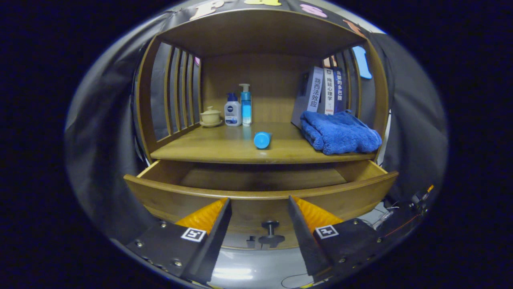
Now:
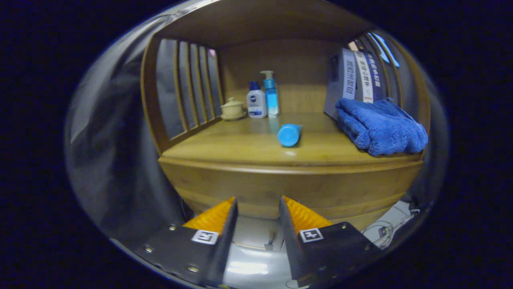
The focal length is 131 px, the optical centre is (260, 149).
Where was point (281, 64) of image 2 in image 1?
[258, 78]
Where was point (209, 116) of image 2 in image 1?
[189, 122]
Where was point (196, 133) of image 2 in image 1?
[178, 137]
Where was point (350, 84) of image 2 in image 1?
[314, 99]
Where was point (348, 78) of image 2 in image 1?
[314, 93]
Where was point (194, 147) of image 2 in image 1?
[181, 149]
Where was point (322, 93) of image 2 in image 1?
[291, 106]
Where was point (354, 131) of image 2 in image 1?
[312, 137]
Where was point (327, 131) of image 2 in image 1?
[292, 137]
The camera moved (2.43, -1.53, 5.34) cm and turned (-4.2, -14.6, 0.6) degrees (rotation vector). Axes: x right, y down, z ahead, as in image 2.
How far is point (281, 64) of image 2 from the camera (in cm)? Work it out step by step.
Same point in image 1: (258, 78)
Lens distortion: too large to triangulate
Depth by eye ≈ 37.0 cm
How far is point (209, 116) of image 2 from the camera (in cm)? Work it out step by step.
Same point in image 1: (189, 122)
Lens distortion: too large to triangulate
Depth by eye ≈ 40.3 cm
